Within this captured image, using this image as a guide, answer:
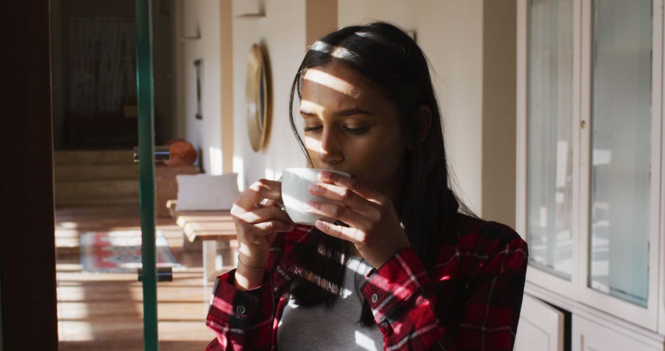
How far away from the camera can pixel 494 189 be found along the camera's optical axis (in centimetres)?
303

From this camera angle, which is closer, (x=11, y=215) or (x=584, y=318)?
(x=11, y=215)

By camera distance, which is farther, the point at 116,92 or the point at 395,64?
the point at 116,92

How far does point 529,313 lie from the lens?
2865 mm

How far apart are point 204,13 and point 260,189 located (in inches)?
368

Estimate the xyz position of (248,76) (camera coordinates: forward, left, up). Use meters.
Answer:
(7.21, 0.79, 0.93)

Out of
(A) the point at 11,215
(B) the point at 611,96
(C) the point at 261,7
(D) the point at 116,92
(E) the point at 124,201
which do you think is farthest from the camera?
(D) the point at 116,92

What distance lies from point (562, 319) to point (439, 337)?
1.91m

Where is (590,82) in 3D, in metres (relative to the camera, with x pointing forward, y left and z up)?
(2.49, -0.84, 0.30)

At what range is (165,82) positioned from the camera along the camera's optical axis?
13.2 meters

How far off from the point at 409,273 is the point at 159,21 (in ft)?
42.1

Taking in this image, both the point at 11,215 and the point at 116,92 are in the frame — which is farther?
the point at 116,92

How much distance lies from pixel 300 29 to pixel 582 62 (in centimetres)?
295

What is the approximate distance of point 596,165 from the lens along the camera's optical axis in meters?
2.51

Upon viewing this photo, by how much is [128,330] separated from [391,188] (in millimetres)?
3798

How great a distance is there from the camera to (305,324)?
3.40ft

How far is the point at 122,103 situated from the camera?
12.6m

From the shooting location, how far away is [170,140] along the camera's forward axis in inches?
430

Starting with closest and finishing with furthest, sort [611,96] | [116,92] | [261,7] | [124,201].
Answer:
[611,96], [261,7], [124,201], [116,92]

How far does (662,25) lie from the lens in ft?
6.98

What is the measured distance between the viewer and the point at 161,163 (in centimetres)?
908

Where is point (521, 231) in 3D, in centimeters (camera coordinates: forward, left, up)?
(296, -73, -22)

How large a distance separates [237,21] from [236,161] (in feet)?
5.26
